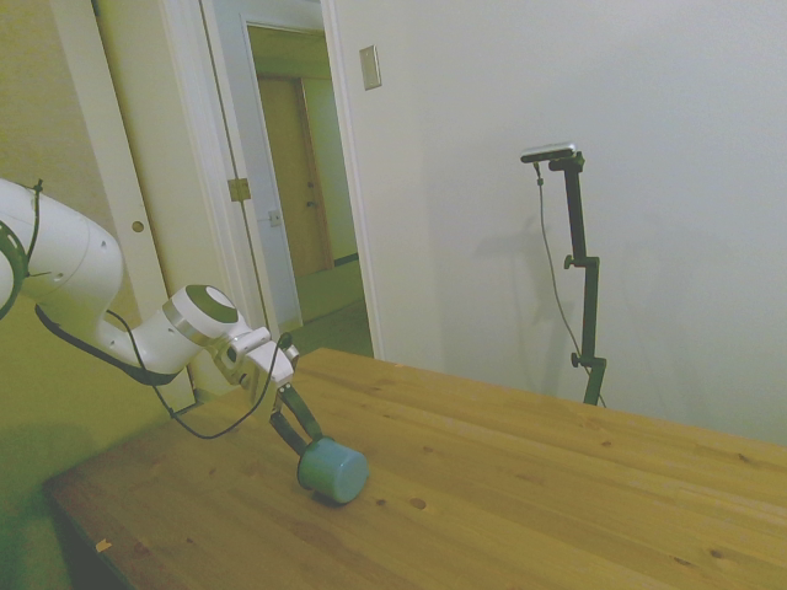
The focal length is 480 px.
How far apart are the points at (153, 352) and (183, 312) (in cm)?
7.5
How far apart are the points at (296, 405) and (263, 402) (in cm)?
8.4
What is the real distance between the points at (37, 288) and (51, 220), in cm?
7.5
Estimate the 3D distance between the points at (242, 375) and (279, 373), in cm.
10.3
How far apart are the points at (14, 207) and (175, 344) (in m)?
0.314
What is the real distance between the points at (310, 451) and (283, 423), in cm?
6.8
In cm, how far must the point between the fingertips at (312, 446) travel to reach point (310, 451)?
4.0
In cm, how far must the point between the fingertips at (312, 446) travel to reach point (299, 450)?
4.3
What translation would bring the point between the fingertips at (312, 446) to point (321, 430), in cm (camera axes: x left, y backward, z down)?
-1.8, 2.9, -3.4
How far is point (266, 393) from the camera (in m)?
0.786
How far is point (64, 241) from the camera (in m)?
0.514
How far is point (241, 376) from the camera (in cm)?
80.9
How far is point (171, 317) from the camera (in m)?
0.736
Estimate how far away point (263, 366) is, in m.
0.740
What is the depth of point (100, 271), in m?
0.554
